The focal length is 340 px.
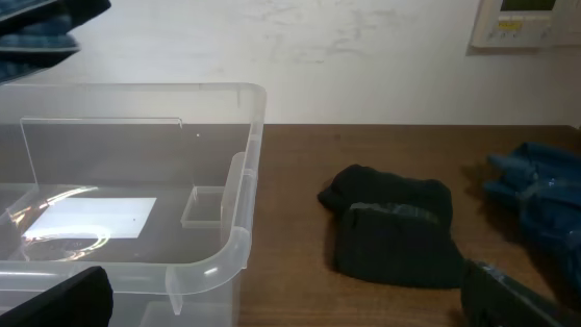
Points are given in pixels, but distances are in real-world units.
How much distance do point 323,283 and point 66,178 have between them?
0.345 metres

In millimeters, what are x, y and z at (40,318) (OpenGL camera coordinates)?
(-49, -30, -63)

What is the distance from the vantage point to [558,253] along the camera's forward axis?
1.071 feet

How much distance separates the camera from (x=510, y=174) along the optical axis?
0.409 metres

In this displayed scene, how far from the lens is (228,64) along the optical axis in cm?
57.7

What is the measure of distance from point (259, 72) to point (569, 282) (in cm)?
48.6

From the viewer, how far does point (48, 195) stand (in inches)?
15.76

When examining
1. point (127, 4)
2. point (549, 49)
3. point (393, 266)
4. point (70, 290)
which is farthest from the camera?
point (549, 49)

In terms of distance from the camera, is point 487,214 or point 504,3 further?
point 504,3

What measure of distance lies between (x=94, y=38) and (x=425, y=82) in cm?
57.6

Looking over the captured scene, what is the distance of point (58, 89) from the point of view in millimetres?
356

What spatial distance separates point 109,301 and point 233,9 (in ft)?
1.753

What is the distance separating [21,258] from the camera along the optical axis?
0.313 metres

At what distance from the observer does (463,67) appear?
60.4 centimetres

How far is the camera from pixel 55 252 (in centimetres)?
32.1

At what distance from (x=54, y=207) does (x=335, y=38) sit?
47.8 centimetres

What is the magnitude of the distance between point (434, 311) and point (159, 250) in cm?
25.8

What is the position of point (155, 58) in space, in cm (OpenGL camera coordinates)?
(-23.2, 18.0, -56.4)

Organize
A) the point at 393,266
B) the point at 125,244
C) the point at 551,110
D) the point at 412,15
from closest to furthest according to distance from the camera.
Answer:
the point at 393,266
the point at 125,244
the point at 412,15
the point at 551,110

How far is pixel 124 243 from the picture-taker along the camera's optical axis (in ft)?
1.105

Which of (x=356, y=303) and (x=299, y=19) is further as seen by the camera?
(x=299, y=19)

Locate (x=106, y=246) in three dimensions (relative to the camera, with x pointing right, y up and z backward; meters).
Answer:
(-0.187, -0.084, -0.333)

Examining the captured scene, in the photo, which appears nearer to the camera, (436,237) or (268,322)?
(268,322)
